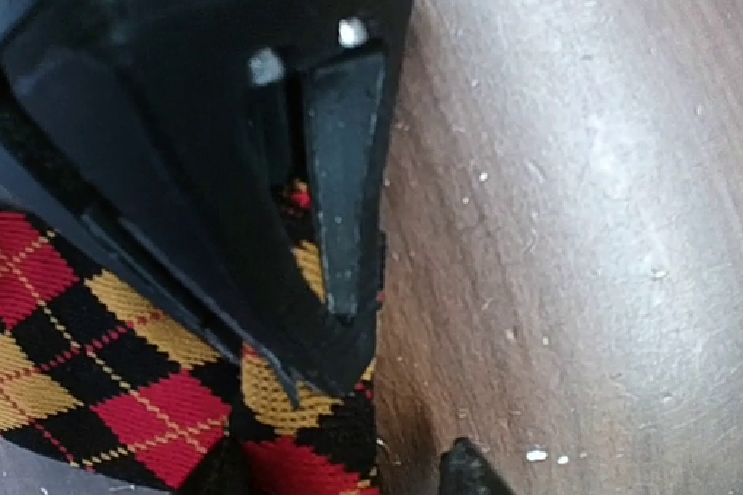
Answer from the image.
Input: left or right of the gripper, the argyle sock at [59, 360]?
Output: left
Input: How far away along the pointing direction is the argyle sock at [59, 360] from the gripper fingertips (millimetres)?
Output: 29 mm
